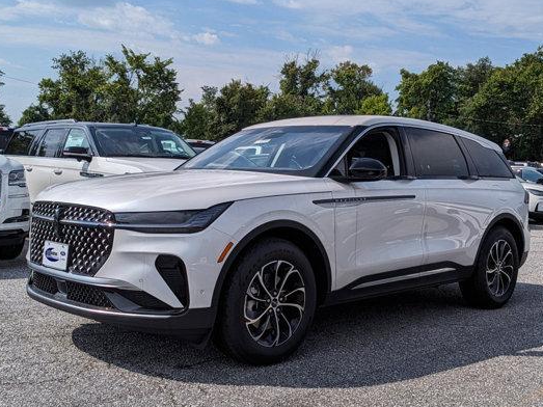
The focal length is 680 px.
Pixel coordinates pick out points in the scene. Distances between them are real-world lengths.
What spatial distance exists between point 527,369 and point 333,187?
180cm

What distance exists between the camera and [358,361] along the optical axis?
4.57m

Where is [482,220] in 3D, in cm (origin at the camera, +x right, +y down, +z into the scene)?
(196, 16, 631)

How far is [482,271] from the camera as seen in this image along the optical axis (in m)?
6.31

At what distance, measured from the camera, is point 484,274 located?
6324mm

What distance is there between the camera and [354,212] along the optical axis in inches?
195

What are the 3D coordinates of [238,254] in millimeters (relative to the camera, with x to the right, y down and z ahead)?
(-207, 320, 4210)

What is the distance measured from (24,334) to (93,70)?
46.5 meters

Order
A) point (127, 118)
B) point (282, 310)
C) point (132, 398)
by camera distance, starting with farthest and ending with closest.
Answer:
point (127, 118) > point (282, 310) > point (132, 398)

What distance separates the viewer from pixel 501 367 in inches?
179

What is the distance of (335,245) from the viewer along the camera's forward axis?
4799mm

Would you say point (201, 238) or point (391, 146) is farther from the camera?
point (391, 146)

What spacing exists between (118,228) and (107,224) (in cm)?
9

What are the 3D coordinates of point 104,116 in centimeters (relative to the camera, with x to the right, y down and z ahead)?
(-1109, -575, 4497)

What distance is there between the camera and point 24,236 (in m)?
8.06

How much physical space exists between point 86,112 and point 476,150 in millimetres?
45365

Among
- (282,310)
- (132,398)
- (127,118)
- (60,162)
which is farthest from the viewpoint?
(127,118)

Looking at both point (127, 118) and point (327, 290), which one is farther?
point (127, 118)

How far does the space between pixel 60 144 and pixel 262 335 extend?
7.19 meters

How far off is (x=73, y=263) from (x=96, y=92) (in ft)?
141

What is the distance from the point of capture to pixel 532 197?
17871 mm

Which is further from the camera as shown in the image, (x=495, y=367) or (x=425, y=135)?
(x=425, y=135)

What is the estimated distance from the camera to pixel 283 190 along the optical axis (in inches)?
179
